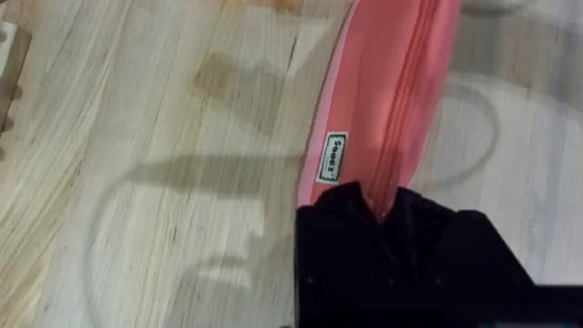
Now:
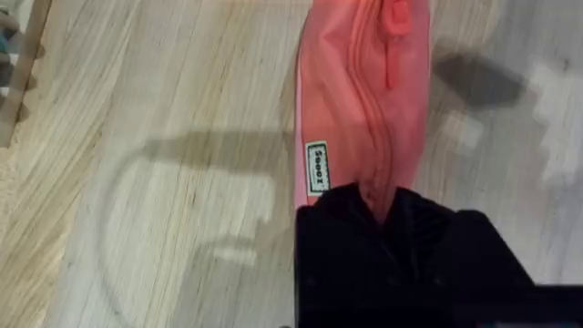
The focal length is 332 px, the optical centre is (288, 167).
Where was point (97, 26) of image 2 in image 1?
[76, 67]
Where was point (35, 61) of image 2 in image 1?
[12, 102]
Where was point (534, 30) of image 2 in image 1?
[496, 58]
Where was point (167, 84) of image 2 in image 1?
[145, 120]
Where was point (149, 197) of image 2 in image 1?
[129, 234]
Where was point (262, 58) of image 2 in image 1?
[239, 92]
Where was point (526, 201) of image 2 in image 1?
[502, 221]
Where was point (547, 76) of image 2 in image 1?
[512, 101]
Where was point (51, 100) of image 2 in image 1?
[28, 141]
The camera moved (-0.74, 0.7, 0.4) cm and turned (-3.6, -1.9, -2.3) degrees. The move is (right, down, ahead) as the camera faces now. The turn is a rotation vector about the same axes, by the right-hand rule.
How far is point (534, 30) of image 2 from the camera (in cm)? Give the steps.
Match in image 1: (496, 58)
Lens distortion: small
With the camera's turn undone = (496, 58) rotated by (3.6, 1.9, 2.3) degrees = (522, 41)
Disparity in x = 522 - 534 = -12 px
Pixels from centre = 522 - 288 = 234 px
Depth = (focal length × move right - pixels from centre × move ahead) / disparity = (332 × (-0.74) - 234 × 0.4) / (-12) = (-245.68 - 93.6) / (-12) = -339.28 / (-12) = 28.3 cm
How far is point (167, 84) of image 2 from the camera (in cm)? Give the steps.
Match in image 1: (145, 120)
Lens distortion: small
With the camera's turn undone = (145, 120) rotated by (3.6, 1.9, 2.3) degrees = (159, 94)
Disparity in y = 94 - 84 = 10 px
Pixels from centre = 94 - 167 = -73 px
Depth = (focal length × move down - pixels from centre × move ahead) / disparity = (332 × 0.7 - (-73) × 0.4) / 10 = (232.4 - (-29.2)) / 10 = 261.6 / 10 = 26.2 cm
